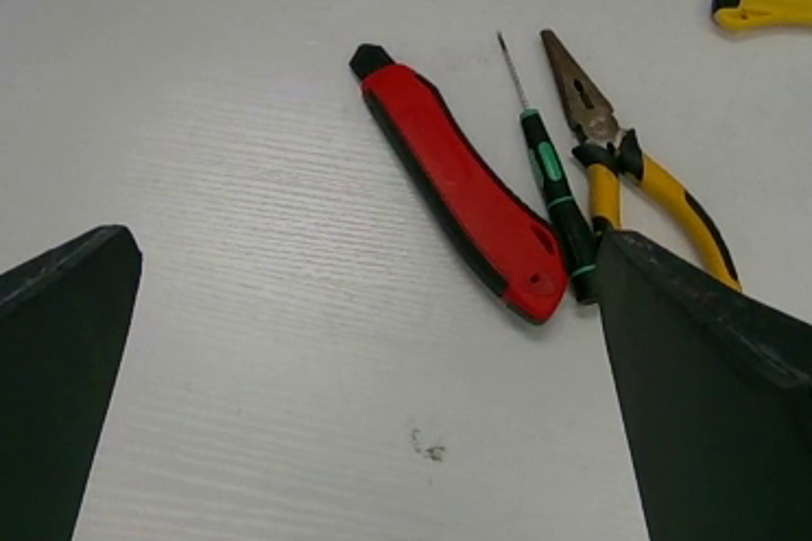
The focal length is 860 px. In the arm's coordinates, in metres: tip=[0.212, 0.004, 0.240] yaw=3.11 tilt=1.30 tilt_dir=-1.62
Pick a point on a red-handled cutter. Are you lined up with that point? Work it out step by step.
Red-handled cutter: at (461, 184)
Where the gripper would land if lowered vertically: (342, 411)
Offset right in the picture ≈ 0.049 m
Offset up in the picture ≈ 0.095 m
Picture right, in the arm's axes = (cos(yaw), sin(yaw)) = (cos(3.11), sin(3.11)) = (-1.000, 0.032)
Picture up, in the arm's axes = (-sin(yaw), cos(yaw)) = (-0.032, -1.000)
Move = offset right · picture right + offset up · picture up = 0.049 · (-1.000, 0.032) + 0.095 · (-0.032, -1.000) = (-0.052, -0.093) m
New position = tip + move = (0.212, 0.004) + (-0.052, -0.093) = (0.160, -0.089) m
Length of the move = √((-0.052)² + (-0.093)²) = 0.107 m
Lined up (within 0.02 m)? 0.107 ≥ 0.02, so no
